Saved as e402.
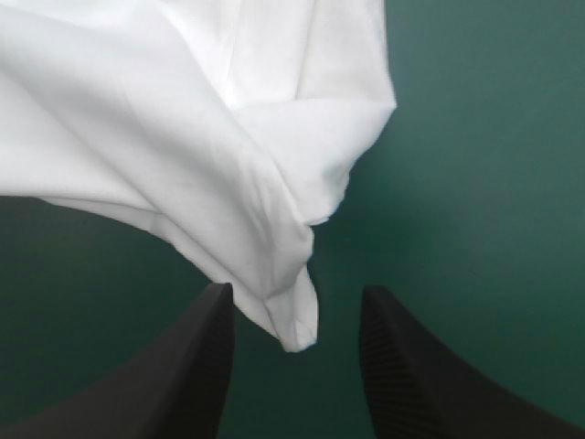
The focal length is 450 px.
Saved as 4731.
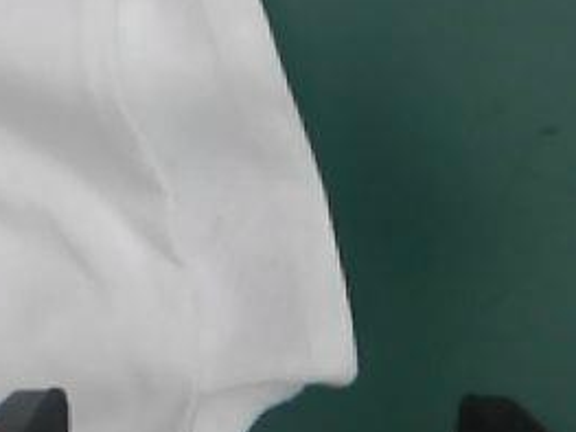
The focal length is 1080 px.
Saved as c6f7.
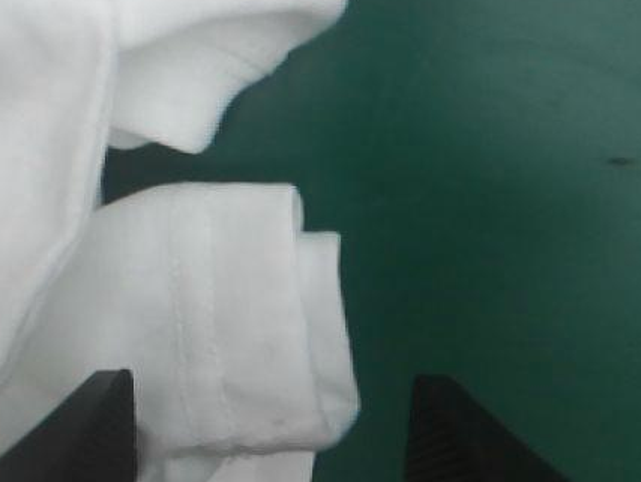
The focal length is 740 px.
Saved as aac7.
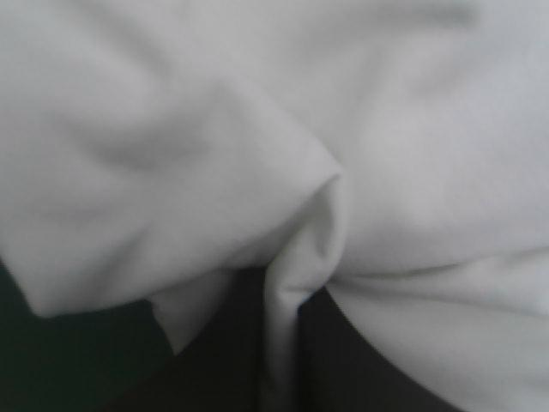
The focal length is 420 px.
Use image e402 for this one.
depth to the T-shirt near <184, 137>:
166 millimetres.
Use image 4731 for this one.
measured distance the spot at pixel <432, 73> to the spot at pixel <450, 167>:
22 millimetres.
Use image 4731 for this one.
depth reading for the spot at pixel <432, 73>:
253 millimetres.
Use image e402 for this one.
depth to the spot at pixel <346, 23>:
191 millimetres.
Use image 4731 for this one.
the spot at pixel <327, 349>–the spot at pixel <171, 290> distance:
40 millimetres.
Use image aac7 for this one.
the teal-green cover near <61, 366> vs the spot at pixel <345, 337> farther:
The teal-green cover near <61, 366>.
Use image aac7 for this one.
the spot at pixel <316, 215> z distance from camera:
115 millimetres.
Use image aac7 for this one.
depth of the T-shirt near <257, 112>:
115 millimetres.
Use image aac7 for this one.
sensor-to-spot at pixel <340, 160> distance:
118 millimetres.
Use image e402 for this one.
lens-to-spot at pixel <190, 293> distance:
222 millimetres.
